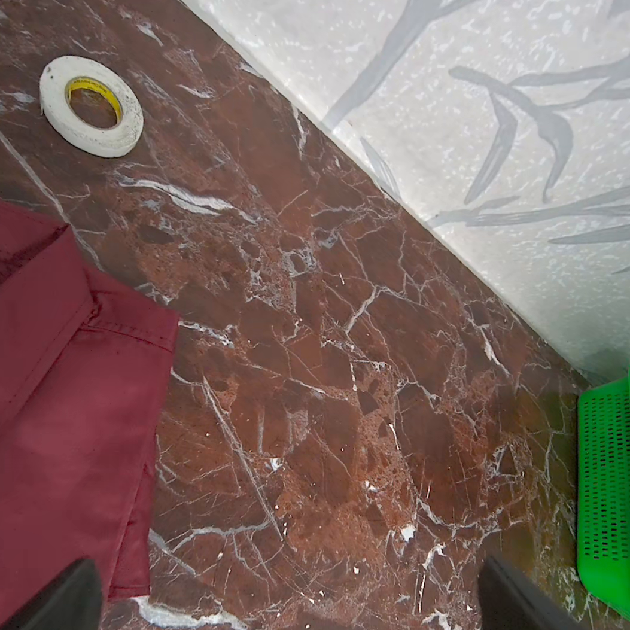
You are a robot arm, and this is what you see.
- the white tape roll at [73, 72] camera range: 0.310 m
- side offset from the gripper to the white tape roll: left 0.161 m
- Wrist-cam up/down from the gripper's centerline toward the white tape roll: up
